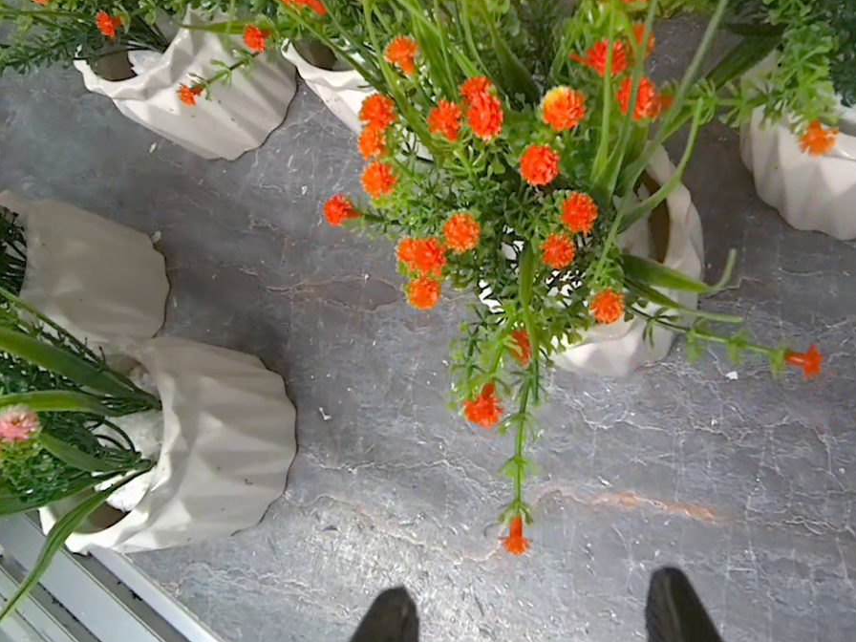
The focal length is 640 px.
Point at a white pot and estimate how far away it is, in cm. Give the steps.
Location: (224, 432)
Edges: (133, 443), (280, 494)
Size in the image = sqrt((280 - 133)^2 + (494 - 443)^2) = 156 px
Real size ≈ 7.4 cm
Depth = focal length * real size / size in the image = 640 * 7.4 / 156 = 30.4 cm
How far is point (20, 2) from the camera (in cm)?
27.4
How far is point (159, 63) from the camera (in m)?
0.323
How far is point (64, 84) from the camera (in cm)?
46.2
